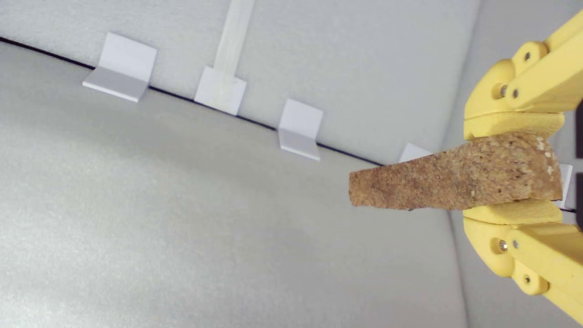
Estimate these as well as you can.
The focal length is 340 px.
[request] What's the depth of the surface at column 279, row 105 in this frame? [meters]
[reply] approximately 0.601 metres
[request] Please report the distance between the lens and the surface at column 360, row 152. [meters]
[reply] approximately 0.651 metres
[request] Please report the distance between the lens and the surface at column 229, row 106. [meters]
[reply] approximately 0.573 metres
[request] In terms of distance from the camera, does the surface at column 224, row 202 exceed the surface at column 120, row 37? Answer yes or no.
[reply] no
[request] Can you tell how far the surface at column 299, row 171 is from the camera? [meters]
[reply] approximately 0.534 metres
